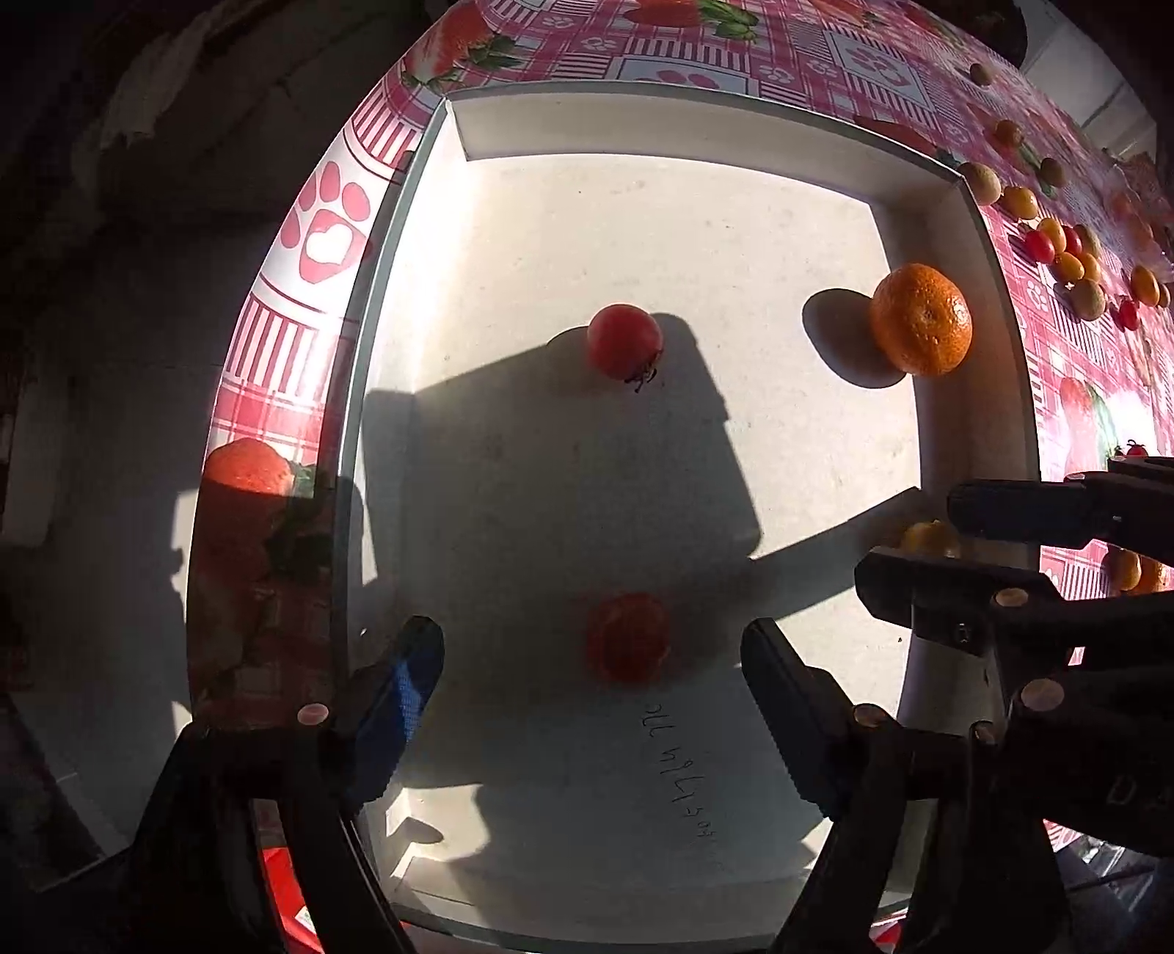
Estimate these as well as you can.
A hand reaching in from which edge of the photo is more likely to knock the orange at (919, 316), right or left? right
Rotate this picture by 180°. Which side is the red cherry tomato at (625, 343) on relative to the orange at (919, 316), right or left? right
